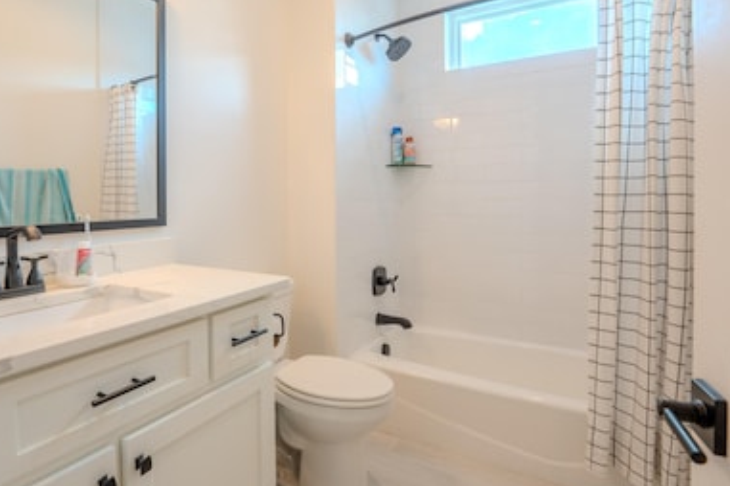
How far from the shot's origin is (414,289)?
2831mm

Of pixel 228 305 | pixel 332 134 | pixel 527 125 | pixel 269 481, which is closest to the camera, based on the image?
pixel 228 305

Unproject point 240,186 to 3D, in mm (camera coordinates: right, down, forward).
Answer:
(-571, -261, 1876)

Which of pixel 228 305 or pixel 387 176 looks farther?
pixel 387 176

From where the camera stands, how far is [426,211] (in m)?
2.74

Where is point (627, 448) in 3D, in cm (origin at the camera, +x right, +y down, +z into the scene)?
(94, 74, 184)

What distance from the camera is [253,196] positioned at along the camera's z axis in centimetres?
196

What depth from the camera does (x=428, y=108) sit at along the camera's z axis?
2.68 meters

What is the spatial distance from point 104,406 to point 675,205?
1.79m

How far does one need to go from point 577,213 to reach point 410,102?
44.0 inches

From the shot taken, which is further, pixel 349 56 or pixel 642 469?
pixel 349 56

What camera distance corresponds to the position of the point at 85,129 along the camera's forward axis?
1.24m

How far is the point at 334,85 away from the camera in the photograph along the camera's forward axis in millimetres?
2027

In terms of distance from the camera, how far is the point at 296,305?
2.20 meters

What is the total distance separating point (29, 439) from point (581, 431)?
191 centimetres

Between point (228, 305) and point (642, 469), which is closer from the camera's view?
point (228, 305)

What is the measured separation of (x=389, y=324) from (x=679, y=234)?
143 cm

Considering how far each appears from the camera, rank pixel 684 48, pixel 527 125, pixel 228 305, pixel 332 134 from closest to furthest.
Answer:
pixel 228 305
pixel 684 48
pixel 332 134
pixel 527 125

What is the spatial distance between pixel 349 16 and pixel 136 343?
1.88m

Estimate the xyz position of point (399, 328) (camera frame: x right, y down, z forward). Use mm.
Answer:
(170, 483, 2691)

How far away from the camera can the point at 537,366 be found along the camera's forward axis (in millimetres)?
2530

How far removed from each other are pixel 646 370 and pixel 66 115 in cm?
214

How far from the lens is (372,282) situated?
98.4 inches
